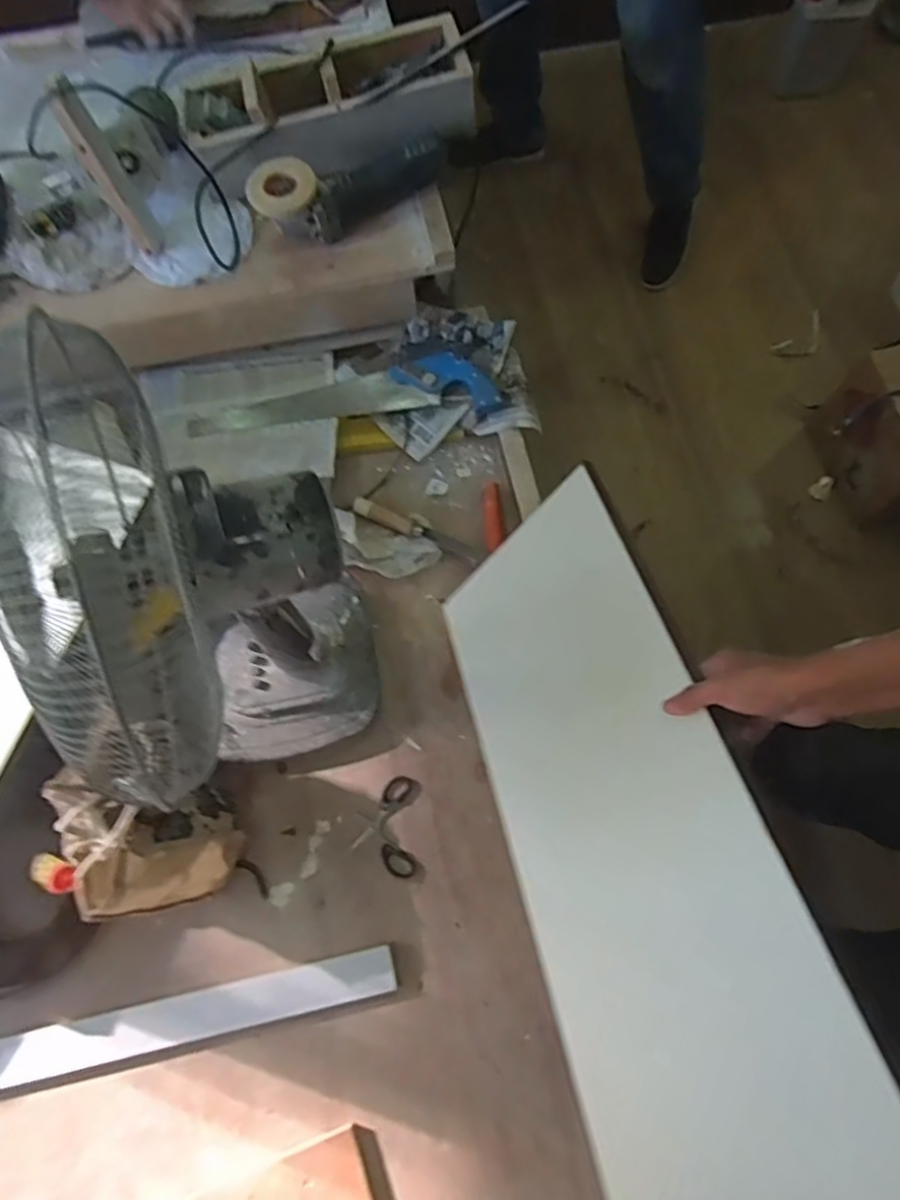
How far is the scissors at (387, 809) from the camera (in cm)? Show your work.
Opposite edges: (400, 775), (400, 880)
Real size across the line of sight ≈ 14.2 cm
Size in pixels = 880 − 775 = 105 px
Focal length ≈ 690 px
Depth = focal length × real size / size in pixels = 690 × 14.2 / 105 = 93.3 cm
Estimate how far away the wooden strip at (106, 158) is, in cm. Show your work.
Opposite edges: (53, 84), (156, 252)
Real size across the line of sight ≈ 26.7 cm
Size in pixels = √((156 − 53)² + (252 − 84)²) = 197 px
Depth = focal length × real size / size in pixels = 690 × 26.7 / 197 = 93.5 cm
